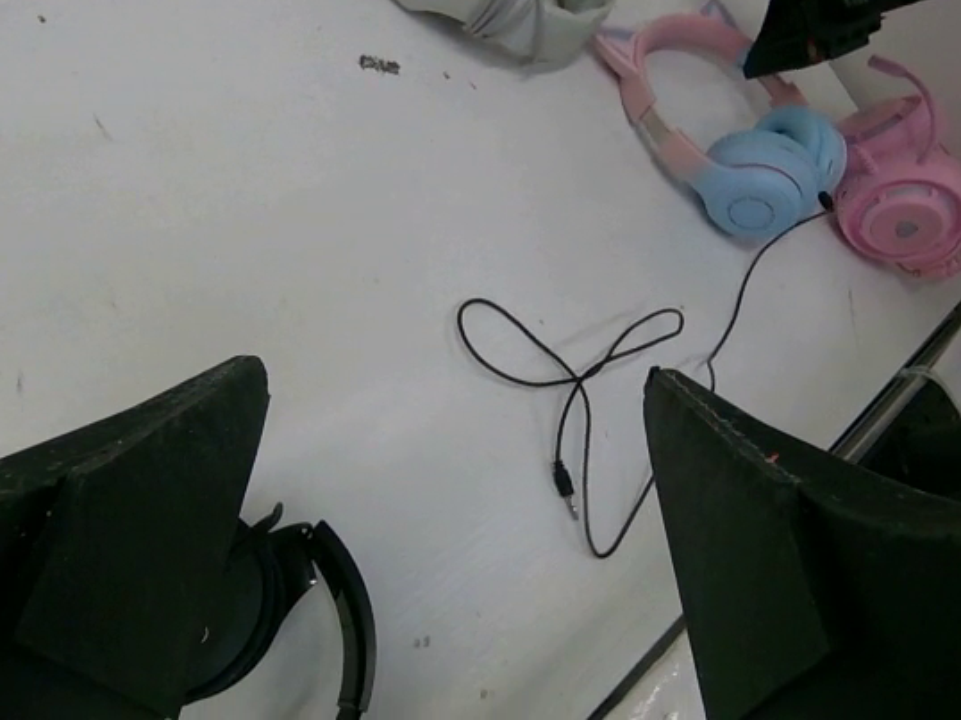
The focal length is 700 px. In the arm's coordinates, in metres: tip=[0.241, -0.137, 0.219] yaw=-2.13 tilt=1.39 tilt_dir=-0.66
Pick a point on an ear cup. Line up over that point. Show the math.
Ear cup: at (758, 184)
Where the gripper would land: (262, 513)
Gap right in the image ≈ 0.317 m
Gap up in the image ≈ 0.262 m
Image right, in the arm's axes = (cos(yaw), sin(yaw)) = (cos(-2.13), sin(-2.13)) = (-0.531, -0.848)
Image up, in the arm's axes = (-sin(yaw), cos(yaw)) = (0.848, -0.531)
Move = gap right × image right + gap up × image up = 0.317 × (-0.531, -0.848) + 0.262 × (0.848, -0.531) = (0.054, -0.408) m
Goal = tip + move = (0.241, -0.137) + (0.054, -0.408) = (0.295, -0.545) m
Distance to move = √(0.054² + (-0.408)²) = 0.412 m
Lined up before moving (within 0.02 m)? 0.412 ≥ 0.02, so no
